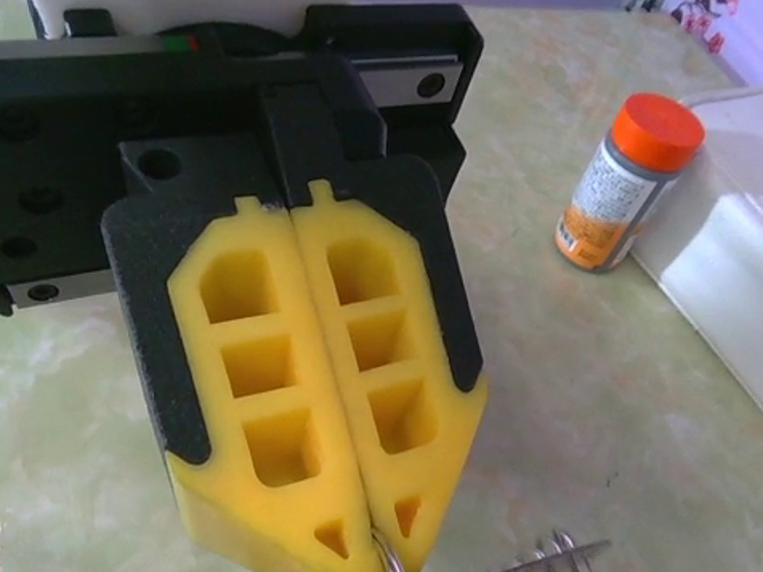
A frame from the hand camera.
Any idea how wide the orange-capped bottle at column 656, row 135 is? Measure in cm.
Approx. 4.7 cm
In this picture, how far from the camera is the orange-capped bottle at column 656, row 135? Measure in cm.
Approx. 35.3 cm
